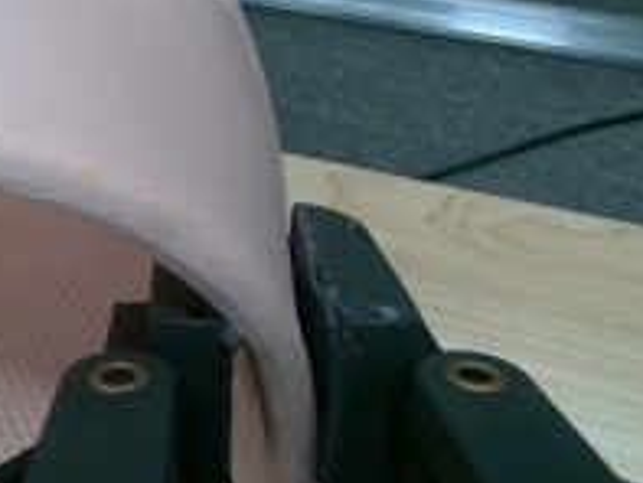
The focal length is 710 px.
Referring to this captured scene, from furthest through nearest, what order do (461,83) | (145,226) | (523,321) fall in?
(461,83)
(523,321)
(145,226)

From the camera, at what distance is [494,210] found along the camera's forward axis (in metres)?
0.359

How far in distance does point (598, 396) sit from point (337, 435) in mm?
274

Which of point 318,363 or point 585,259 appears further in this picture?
point 585,259

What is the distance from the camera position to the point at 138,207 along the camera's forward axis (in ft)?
0.225

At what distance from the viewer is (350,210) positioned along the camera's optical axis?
359mm

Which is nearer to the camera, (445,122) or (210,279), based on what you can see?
(210,279)

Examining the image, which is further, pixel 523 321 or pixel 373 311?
pixel 523 321

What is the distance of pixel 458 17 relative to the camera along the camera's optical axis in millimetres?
1208

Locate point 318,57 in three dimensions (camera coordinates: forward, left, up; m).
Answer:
(1.171, 0.009, 0.302)

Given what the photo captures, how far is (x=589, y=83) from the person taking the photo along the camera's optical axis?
3.818 feet

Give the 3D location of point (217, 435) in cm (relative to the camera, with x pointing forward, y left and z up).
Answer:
(7.8, 1.2, -2.2)

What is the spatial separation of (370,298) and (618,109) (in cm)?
116.3

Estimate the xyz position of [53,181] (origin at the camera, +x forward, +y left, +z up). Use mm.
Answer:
(64, 25, 6)

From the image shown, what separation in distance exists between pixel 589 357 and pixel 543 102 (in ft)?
2.893

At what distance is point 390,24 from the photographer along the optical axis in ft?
3.939

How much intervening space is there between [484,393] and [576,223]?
0.304 meters

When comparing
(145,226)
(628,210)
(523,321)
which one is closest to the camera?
(145,226)

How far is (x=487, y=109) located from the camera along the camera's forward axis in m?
1.140

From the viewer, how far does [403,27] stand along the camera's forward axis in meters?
1.199

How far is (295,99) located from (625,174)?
1.605 feet

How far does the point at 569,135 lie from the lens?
3.692 ft
